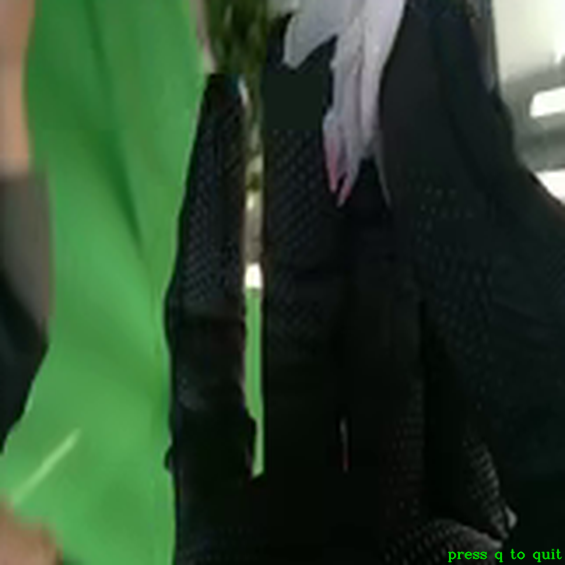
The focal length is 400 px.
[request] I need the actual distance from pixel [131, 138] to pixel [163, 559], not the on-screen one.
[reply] 81 centimeters
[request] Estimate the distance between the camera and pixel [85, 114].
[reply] 116 centimeters
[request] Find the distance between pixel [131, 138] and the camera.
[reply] 125 centimeters
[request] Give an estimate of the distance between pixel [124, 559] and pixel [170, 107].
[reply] 84 centimeters
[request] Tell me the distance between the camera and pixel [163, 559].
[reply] 143 centimeters
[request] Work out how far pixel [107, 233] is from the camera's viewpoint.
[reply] 121 centimeters
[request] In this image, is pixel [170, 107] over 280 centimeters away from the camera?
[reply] no
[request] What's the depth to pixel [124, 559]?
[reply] 133 centimeters
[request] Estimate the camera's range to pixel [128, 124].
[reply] 124 centimeters
